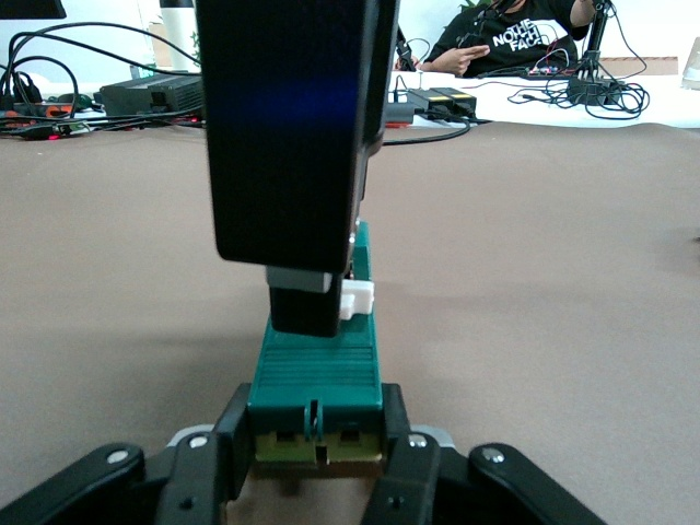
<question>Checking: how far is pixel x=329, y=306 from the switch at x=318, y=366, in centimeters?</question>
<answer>3.0 centimetres</answer>
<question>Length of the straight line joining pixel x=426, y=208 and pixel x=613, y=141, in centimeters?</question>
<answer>33.5 centimetres</answer>
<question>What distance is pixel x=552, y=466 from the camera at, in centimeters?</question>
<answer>14.4 centimetres</answer>
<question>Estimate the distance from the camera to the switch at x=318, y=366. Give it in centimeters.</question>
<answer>14.6 centimetres</answer>
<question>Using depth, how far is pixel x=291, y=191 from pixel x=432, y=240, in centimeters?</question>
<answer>21.3 centimetres</answer>
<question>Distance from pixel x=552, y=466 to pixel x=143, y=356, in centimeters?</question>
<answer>17.7 centimetres</answer>
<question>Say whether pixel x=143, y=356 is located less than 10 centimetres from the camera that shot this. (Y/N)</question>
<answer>N</answer>
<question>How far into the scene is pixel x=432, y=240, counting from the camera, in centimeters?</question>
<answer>29.7 centimetres</answer>
